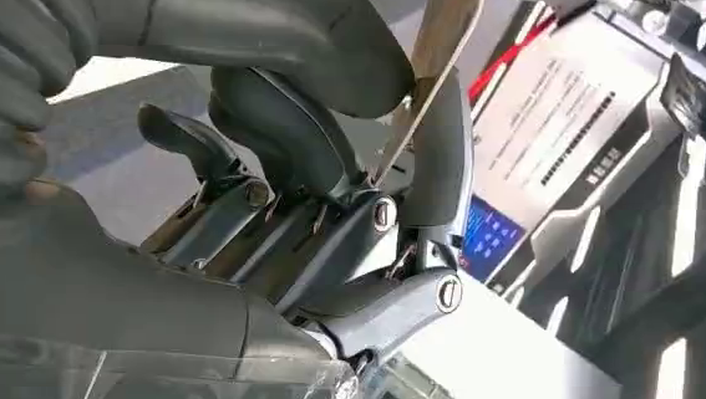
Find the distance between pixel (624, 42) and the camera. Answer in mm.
5469 mm
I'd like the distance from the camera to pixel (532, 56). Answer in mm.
6058 mm
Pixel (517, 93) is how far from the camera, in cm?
632.0 cm
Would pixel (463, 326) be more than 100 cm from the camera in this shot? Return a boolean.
True
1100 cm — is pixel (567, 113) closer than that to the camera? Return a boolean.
True
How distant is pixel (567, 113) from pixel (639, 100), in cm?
81.1 cm
